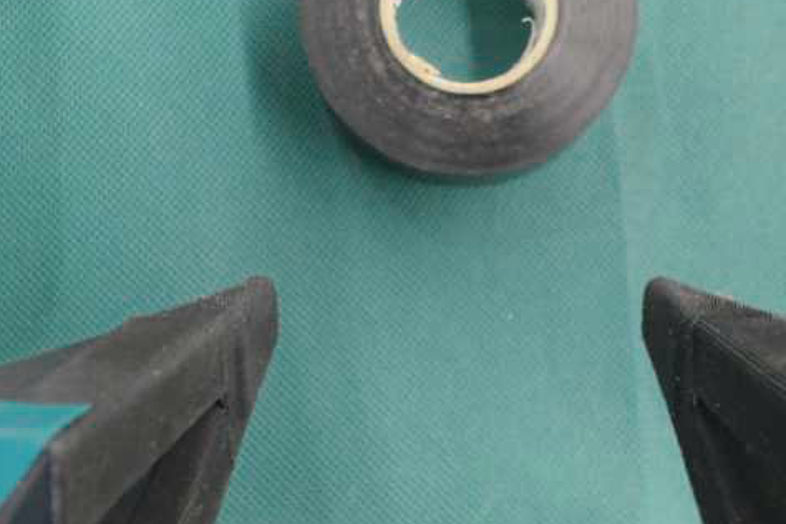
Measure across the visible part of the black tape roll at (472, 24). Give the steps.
Physical size ≈ 6.8 cm
Endpoints: (302, 24), (634, 24)
Apparent size = 634 − 302 = 332 px
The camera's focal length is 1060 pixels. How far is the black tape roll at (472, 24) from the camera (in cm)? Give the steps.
Distance = focal length × physical size ÷ apparent size = 1060 × 6.8 ÷ 332 = 21.7 cm
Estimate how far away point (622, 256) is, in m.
0.233
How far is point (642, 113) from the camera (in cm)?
23.5
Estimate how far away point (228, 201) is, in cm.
23.0
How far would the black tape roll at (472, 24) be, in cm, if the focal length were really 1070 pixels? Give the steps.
Distance = focal length × physical size ÷ apparent size = 1070 × 6.8 ÷ 332 = 21.9 cm
